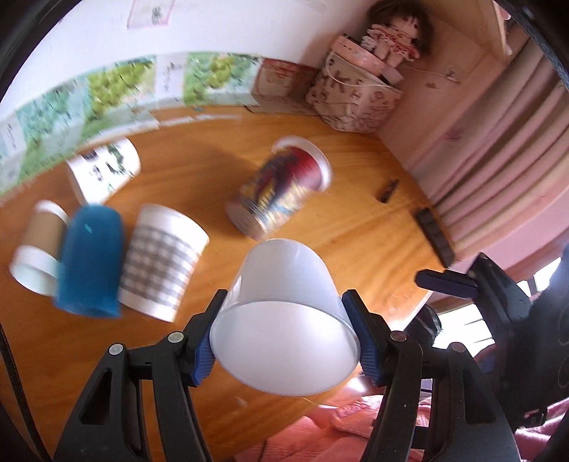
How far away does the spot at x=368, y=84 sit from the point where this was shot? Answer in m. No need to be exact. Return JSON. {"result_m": 0.35}
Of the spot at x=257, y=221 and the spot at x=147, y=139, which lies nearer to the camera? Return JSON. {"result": "spot at x=257, y=221"}
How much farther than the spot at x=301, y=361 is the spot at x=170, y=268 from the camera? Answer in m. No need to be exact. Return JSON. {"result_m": 0.08}
